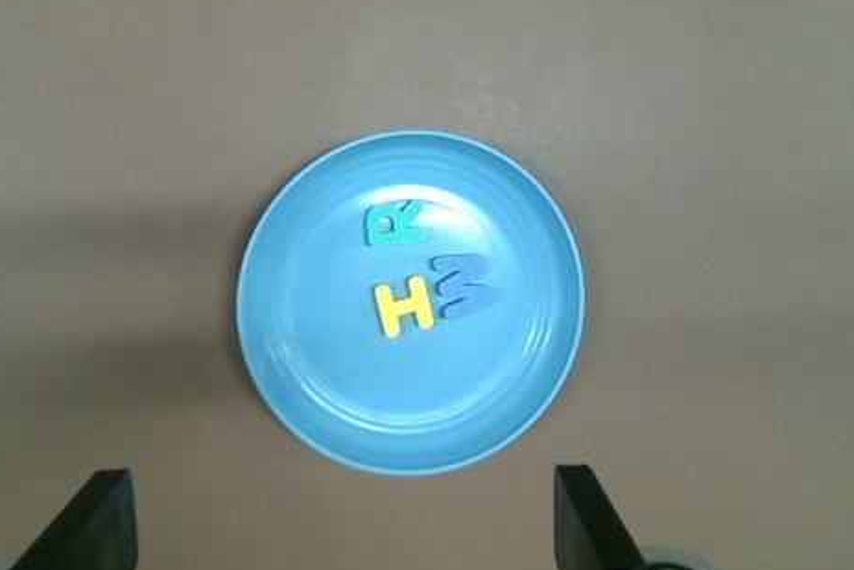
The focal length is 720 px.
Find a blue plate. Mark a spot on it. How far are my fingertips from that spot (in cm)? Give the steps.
Where the fingertips would meet: pixel (346, 476), depth ≈ 16.4 cm
Blue plate: pixel (412, 286), depth ≈ 41.9 cm
Ahead = object depth − fingertip depth = 41.9 − 16.4 = 25.5 cm
Right of the fingertips ≈ 2.2 cm
Down from the fingertips ≈ -1.9 cm
Total distance = √(ahead² + right² + down²) = √(25.5² + 2.2² + (-1.9)²) = 25.7 cm
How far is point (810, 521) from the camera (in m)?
0.463
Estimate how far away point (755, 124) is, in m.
0.444
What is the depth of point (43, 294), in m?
0.409
